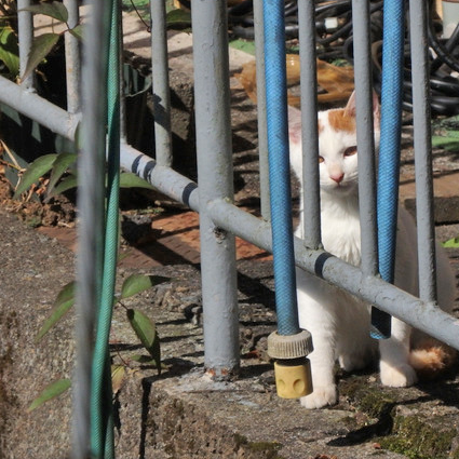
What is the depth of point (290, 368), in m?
6.54
